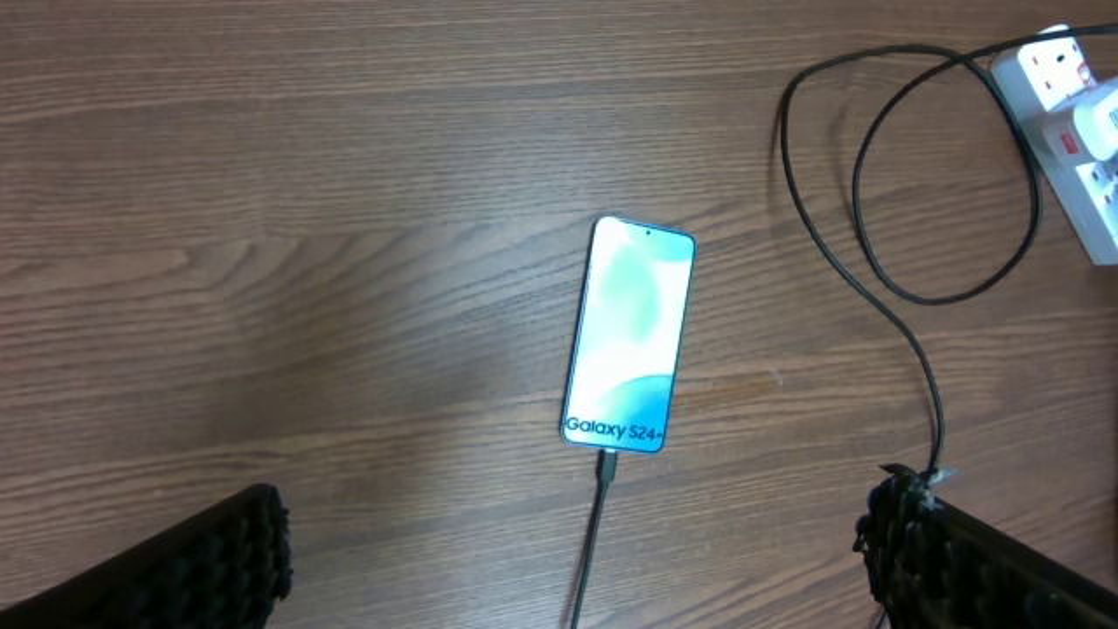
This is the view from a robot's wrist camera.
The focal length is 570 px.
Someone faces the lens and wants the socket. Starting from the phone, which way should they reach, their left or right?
left
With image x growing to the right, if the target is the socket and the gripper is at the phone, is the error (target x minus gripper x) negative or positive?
positive
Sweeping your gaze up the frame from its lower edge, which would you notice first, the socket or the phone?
the phone
